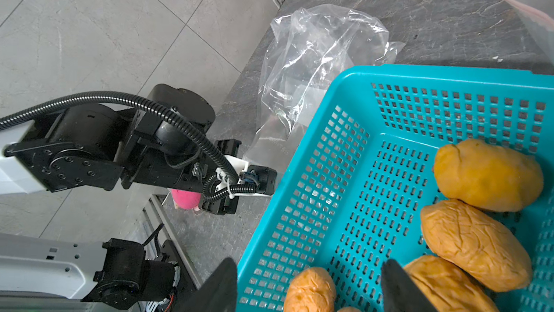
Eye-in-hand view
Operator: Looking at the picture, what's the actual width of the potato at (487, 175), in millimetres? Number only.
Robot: 57
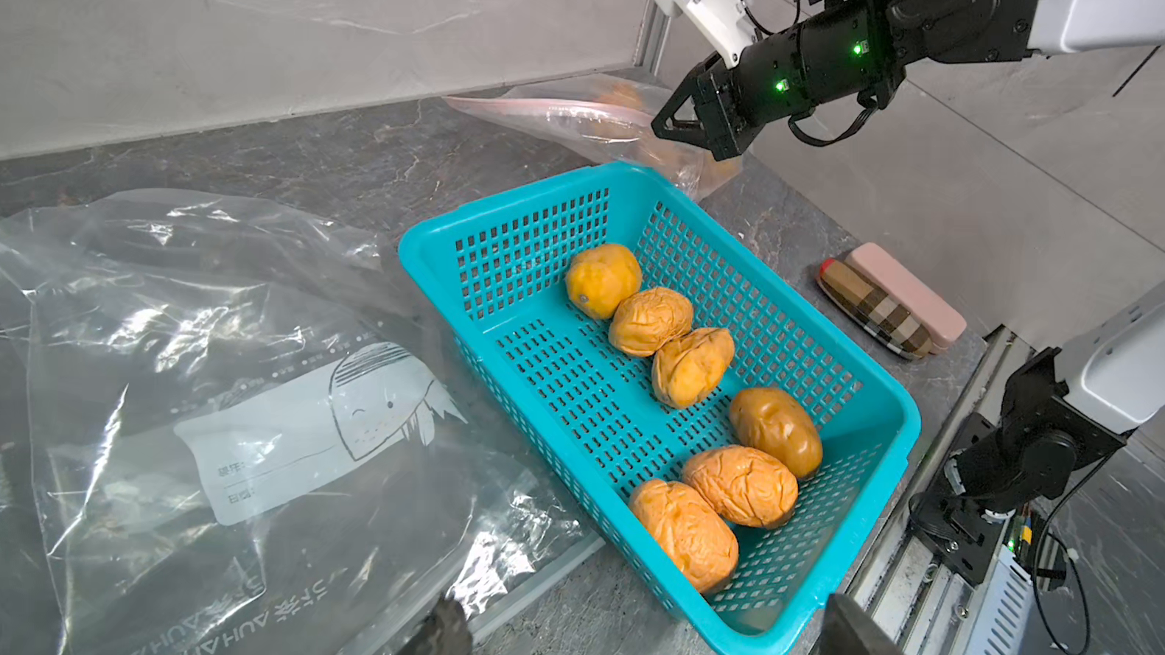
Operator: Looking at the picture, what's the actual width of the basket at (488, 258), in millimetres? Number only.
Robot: 357
